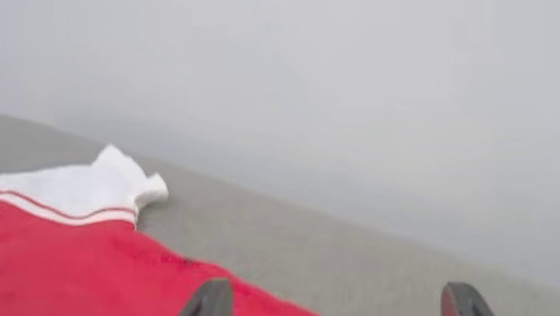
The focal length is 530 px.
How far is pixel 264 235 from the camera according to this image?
1.408 ft

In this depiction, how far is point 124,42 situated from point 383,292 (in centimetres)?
49.7

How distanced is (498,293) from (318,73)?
0.32 meters

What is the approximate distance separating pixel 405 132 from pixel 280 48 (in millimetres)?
170

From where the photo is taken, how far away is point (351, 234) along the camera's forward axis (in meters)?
0.44

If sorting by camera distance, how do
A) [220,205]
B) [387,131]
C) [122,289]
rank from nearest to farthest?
1. [122,289]
2. [220,205]
3. [387,131]

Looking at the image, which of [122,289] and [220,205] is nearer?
[122,289]

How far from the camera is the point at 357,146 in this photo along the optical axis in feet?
2.06

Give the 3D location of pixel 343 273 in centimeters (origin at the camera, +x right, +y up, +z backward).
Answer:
(4.7, -8.6, -38.9)

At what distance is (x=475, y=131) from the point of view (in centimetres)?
55.1

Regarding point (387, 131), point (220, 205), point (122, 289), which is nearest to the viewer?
point (122, 289)

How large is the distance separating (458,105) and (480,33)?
0.08 m

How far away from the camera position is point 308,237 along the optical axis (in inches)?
16.89

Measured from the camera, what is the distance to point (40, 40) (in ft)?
2.48

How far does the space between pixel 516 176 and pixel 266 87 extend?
30.2 cm

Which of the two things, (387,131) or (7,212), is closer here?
(7,212)

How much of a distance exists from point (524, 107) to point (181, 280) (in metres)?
0.37

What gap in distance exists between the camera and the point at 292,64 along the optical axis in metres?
0.62

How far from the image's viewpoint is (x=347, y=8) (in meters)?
0.56

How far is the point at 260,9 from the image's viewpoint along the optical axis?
23.78 inches

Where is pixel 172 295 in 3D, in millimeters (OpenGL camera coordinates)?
(-71, -93, -359)

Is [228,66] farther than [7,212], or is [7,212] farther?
[228,66]

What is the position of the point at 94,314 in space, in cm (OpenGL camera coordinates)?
(-11.8, -10.0, -34.5)
